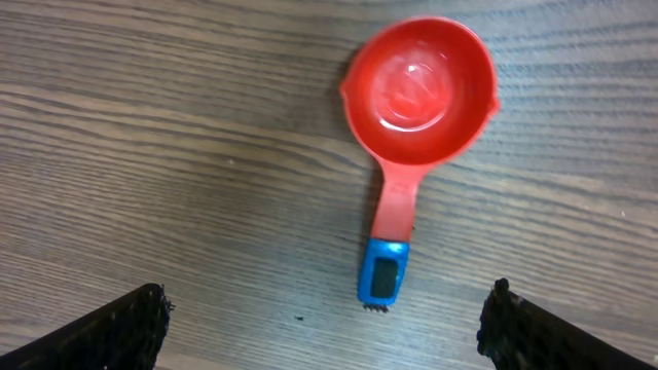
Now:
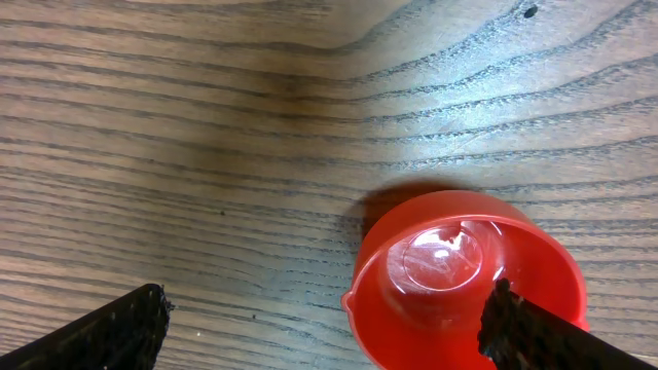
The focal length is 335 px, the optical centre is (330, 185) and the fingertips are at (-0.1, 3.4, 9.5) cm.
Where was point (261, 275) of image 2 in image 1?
[281, 111]
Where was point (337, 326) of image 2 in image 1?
[336, 153]
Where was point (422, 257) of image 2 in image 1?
[396, 87]
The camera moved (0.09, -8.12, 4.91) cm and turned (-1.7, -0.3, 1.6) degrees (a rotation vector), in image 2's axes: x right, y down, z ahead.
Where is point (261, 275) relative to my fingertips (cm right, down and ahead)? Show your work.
Match in image 1: (281, 111)
Lens distortion: small
Corrected for the turn = (281, 111) rotated by (1.7, 0.3, -1.6) degrees = (280, 102)
Disparity in y = 102 - 275 = -173 px
Pixels from centre = 102 - 185 = -83 px
Depth = (focal length * move down - pixels from centre * move ahead) / disparity = (335 * (-8.12) - (-83) * 4.91) / (-173) = (-2720.2 - (-407.53)) / (-173) = -2312.67 / (-173) = 13.4 cm
Right of the camera = (x - centre x) * depth / focal length = (261 - 330) * 13.4 / 335 = -2.8 cm
Down from the camera = (y - centre y) * depth / focal length = (275 - 185) * 13.4 / 335 = 3.6 cm
From the fingertips = (right, down, depth) - fingertips = (-2.8, 3.6, 13.4) - (-0.1, 3.4, 9.5) = (-2.7, 0.2, 3.9) cm
Between the fingers? no
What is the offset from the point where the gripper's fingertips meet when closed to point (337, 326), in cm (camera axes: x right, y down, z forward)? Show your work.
Match in image 1: (336, 153)
Lens distortion: small
Corrected for the turn = (336, 153) rotated by (1.7, 0.3, -1.6) degrees = (337, 143)
Disparity in y = 143 - 326 = -183 px
Pixels from centre = 143 - 185 = -42 px
Depth = (focal length * move down - pixels from centre * move ahead) / disparity = (335 * (-8.12) - (-42) * 4.91) / (-183) = (-2720.2 - (-206.22)) / (-183) = -2513.98 / (-183) = 13.7 cm
Right of the camera = (x - centre x) * depth / focal length = (337 - 330) * 13.7 / 335 = 0.3 cm
Down from the camera = (y - centre y) * depth / focal length = (326 - 185) * 13.7 / 335 = 5.8 cm
From the fingertips = (right, down, depth) - fingertips = (0.3, 5.8, 13.7) - (-0.1, 3.4, 9.5) = (0.4, 2.4, 4.2) cm
Between the fingers? no
